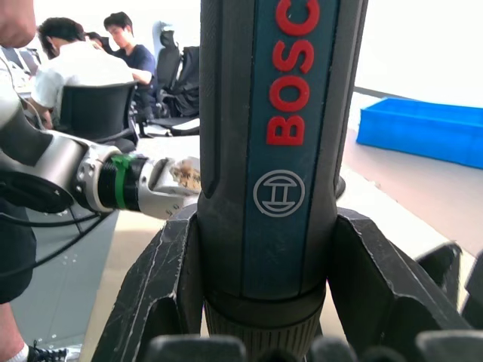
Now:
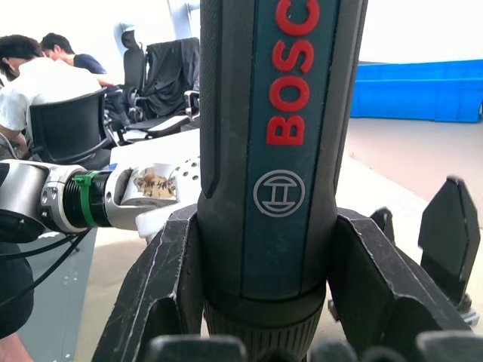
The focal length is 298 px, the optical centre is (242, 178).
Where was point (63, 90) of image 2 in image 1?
[97, 76]
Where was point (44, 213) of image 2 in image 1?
[79, 188]
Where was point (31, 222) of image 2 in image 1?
[63, 195]
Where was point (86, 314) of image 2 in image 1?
[100, 296]
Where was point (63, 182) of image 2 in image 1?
[100, 161]
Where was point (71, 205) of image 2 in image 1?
[105, 184]
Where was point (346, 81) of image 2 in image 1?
on the gripper
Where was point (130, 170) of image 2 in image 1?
[166, 160]
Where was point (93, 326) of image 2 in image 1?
[106, 309]
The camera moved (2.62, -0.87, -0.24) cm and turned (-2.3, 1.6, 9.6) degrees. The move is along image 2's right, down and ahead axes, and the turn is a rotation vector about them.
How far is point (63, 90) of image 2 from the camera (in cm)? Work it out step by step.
In image 1: (97, 76)
Lens distortion: small
Without the rotation = (97, 76) rotated by (2.3, -1.6, -9.6) degrees = (68, 88)
Shift in x = 68 - 63 = 5 px, too small to triangulate
Depth by eye ≈ 133.9 cm
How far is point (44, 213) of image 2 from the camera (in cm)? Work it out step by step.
In image 1: (79, 188)
Lens distortion: small
Without the rotation = (79, 188) rotated by (2.3, -1.6, -9.6) degrees = (71, 204)
Shift in x = 71 - 44 = 27 px
Pixels from centre = 71 - 242 = -171 px
Depth = (focal length * move right - pixels from centre * move ahead) / shift = (298 * 2.62 - (-171) * (-0.24)) / 27 = (780.76 - 41.04) / 27 = 739.72 / 27 = 27.4 cm
